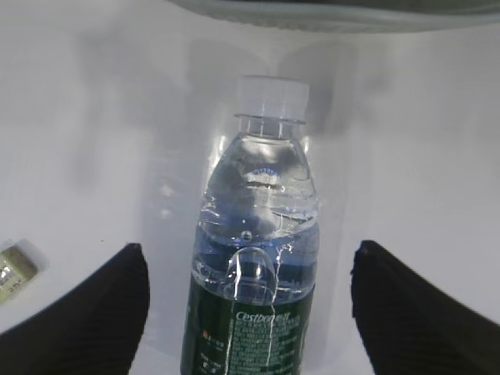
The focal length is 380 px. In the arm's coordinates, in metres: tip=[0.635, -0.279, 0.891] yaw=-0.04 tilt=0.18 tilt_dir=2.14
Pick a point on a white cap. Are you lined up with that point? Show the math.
White cap: pixel (264, 95)
Spot straight below the gripper: (255, 207)
Offset right in the image ≈ 0.002 m
Offset up in the image ≈ 0.045 m
Image right, in the arm's axes = (cos(yaw), sin(yaw)) = (cos(-0.04), sin(-0.04)) = (0.999, -0.040)
Image up, in the arm's axes = (-sin(yaw), cos(yaw)) = (0.040, 0.999)
Move = offset right × image right + offset up × image up = 0.002 × (0.999, -0.040) + 0.045 × (0.040, 0.999) = (0.004, 0.045) m
Target = tip + move = (0.635, -0.279) + (0.004, 0.045) = (0.639, -0.234) m
Distance to move = √(0.004² + 0.045²) = 0.045 m
Lined up (within 0.02 m)? 0.045 ≥ 0.02, so no
